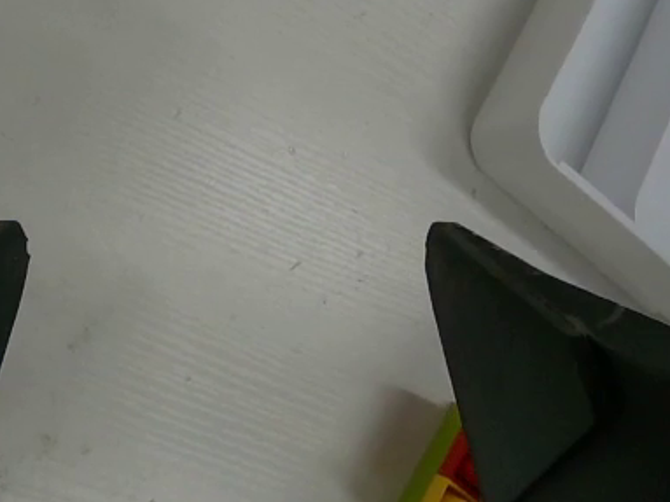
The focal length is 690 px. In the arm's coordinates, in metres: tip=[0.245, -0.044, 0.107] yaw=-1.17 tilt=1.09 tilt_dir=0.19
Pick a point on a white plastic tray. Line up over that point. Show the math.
White plastic tray: pixel (648, 118)
Spot straight below the gripper: (139, 250)
Gap right in the picture: about 0.222 m
Gap up in the picture: about 0.057 m
Picture right, in the arm's axes = (cos(yaw), sin(yaw)) = (cos(-1.17), sin(-1.17)) = (0.390, -0.921)
Picture up, in the arm's axes = (-sin(yaw), cos(yaw)) = (0.921, 0.390)
Move = gap right * picture right + gap up * picture up = 0.222 * (0.390, -0.921) + 0.057 * (0.921, 0.390) = (0.139, -0.182) m
Goal = tip + move = (0.245, -0.044) + (0.139, -0.182) = (0.384, -0.226) m
Length of the move = sqrt(0.139^2 + (-0.182)^2) = 0.229 m
Lined up already (within 0.02 m)? 0.229 >= 0.02, so no
